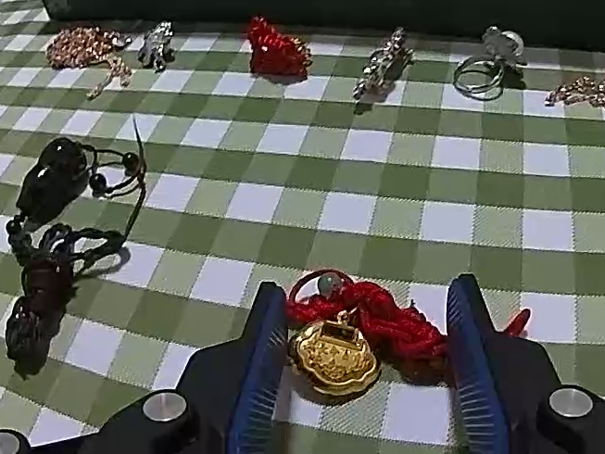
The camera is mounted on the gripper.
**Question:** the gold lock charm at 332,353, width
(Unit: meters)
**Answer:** 0.016 m.

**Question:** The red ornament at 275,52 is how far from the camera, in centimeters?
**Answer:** 21.1 cm.

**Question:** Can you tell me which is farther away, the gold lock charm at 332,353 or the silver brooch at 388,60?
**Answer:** The silver brooch.

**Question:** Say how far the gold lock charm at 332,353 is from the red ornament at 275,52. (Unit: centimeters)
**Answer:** 12.3 cm.

